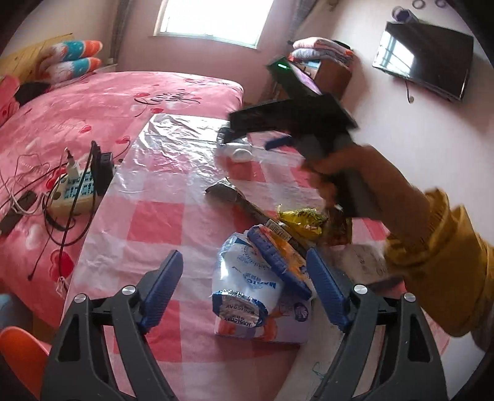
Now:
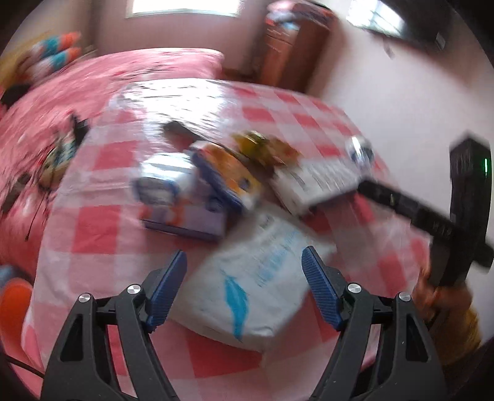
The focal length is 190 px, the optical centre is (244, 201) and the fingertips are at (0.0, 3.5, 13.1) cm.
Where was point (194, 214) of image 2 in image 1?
[282, 326]
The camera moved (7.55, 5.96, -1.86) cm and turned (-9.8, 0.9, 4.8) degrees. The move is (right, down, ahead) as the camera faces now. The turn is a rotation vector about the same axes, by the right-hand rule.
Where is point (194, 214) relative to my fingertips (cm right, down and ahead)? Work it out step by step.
Match in image 1: (282, 326)
Lens distortion: too large to triangulate
Depth by eye ≈ 15.0 cm
Right of the camera ≈ -4.1 cm
Down from the camera ≈ 1.0 cm
From the fingertips = (right, down, depth) - fingertips = (-4.1, 1.0, 15.0) - (0.0, 3.5, 13.1) = (-4.1, -2.5, 1.9) cm
Between the fingers? no
